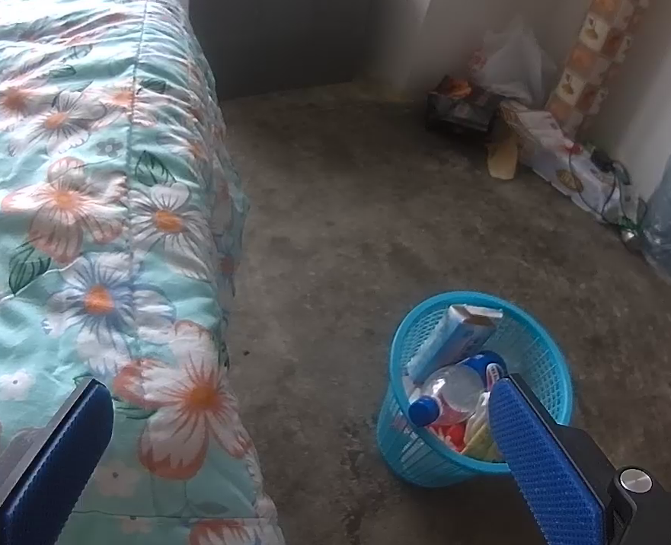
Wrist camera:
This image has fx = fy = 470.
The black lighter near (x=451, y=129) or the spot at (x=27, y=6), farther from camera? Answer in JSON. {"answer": null}
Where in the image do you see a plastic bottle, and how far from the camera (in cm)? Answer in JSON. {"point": [447, 391], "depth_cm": 58}
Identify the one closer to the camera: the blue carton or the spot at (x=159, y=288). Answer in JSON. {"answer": "spot at (x=159, y=288)"}
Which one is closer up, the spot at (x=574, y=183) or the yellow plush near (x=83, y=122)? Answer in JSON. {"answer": null}
